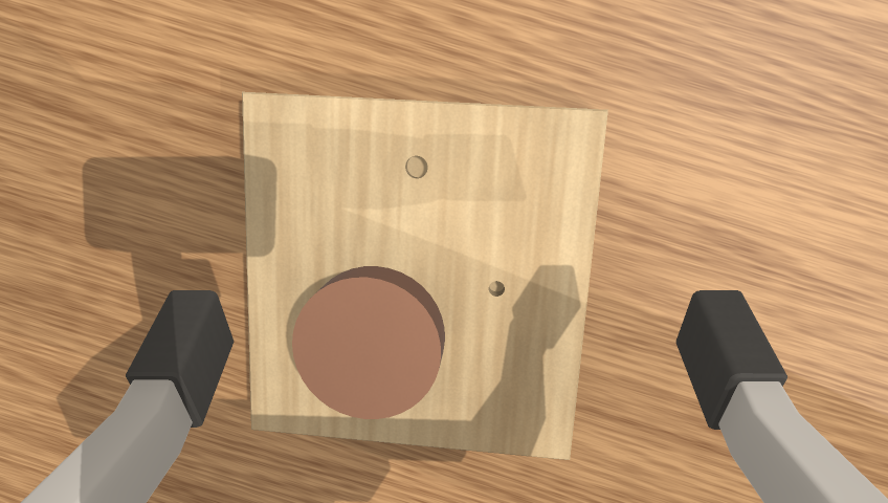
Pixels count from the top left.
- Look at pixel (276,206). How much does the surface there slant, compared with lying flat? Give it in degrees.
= 0
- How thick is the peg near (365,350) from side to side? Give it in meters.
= 0.04
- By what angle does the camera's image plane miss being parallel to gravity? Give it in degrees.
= 76
